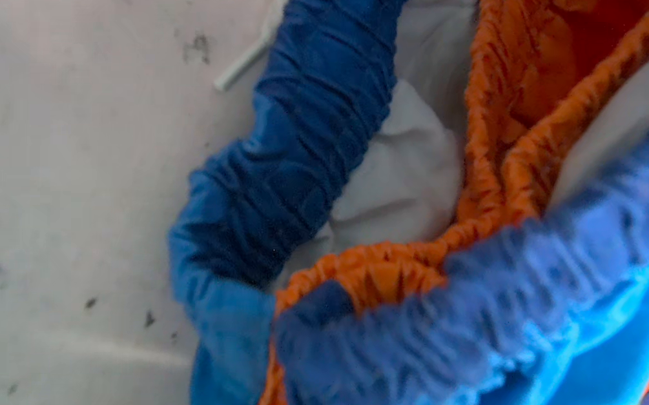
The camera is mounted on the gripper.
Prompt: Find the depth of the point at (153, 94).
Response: 7.2 centimeters.

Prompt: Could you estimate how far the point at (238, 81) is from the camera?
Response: 8.1 centimeters.

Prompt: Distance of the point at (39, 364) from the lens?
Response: 7.0 centimeters.

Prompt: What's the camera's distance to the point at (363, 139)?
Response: 8.9 centimeters.

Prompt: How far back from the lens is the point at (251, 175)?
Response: 8.1 centimeters.

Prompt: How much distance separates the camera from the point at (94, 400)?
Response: 7.6 centimeters.

